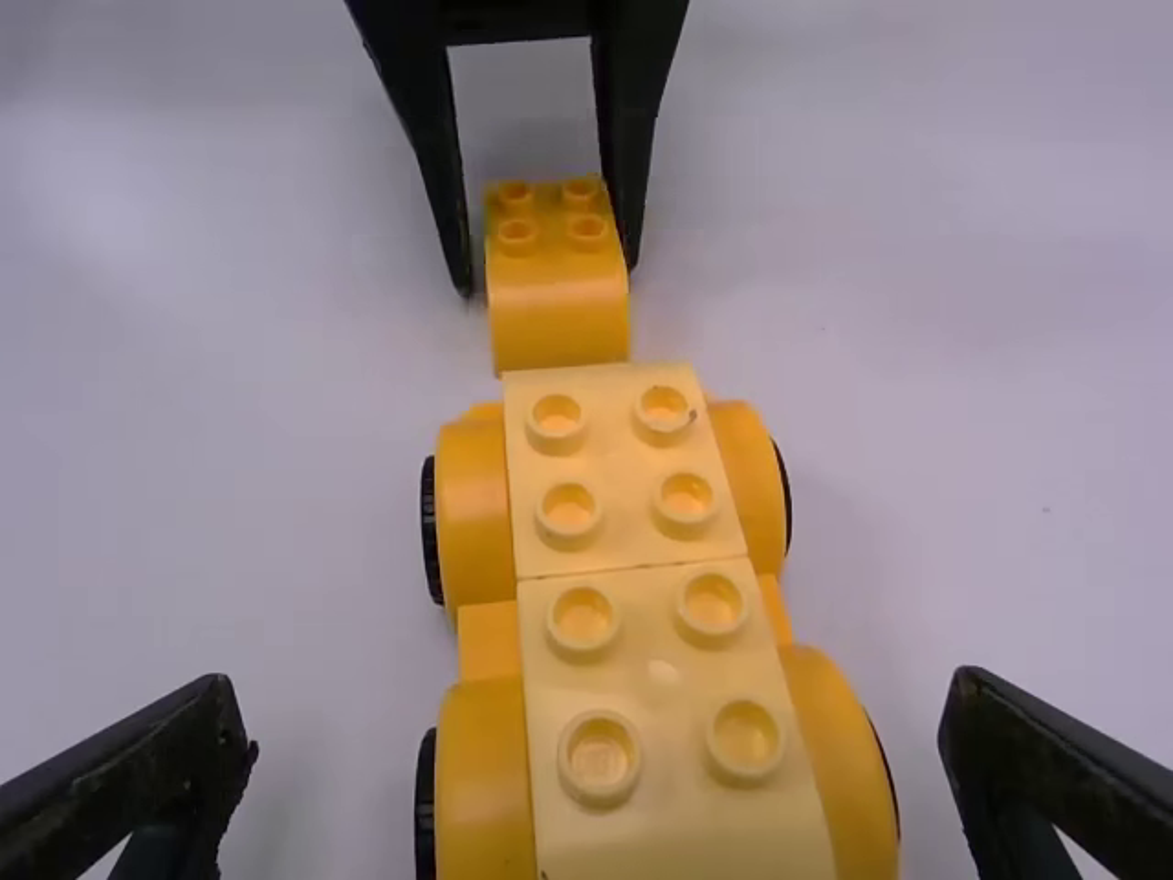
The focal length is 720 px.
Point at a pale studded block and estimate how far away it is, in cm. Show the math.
Position in the image: (616, 472)
Endpoints: (508, 476), (719, 454)
Size in the image = √((719 - 508)² + (476 - 454)²) = 212 px
Real size ≈ 3.1 cm
Distance = focal length × real size / size in the image = 720 × 3.1 / 212 = 10.5 cm
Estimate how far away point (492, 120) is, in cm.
24.1
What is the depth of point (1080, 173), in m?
0.229
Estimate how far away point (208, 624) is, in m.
0.130
